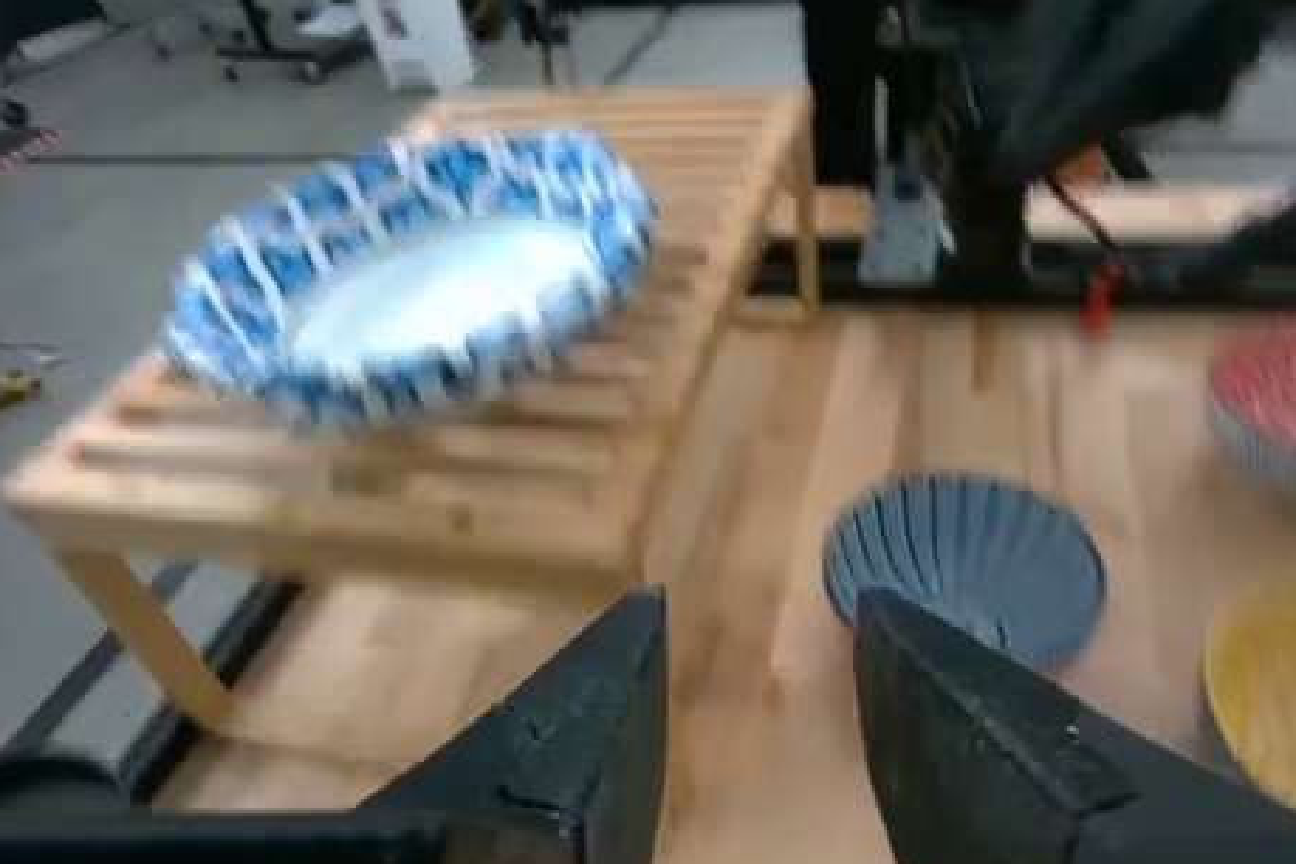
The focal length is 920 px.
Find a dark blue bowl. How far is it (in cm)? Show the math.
Pixel: (958, 540)
Edges: (832, 531), (1104, 594)
Size in pixels = √((1104 - 832)² + (594 - 531)²) = 279 px
Actual size ≈ 11.8 cm
Distance = focal length · actual size / size in pixels = 920 · 11.8 / 279 = 38.9 cm
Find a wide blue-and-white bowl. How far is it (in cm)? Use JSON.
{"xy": [405, 283], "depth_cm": 38.0}
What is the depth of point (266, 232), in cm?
37.4
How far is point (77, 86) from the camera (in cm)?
458.7
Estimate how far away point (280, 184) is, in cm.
330.5
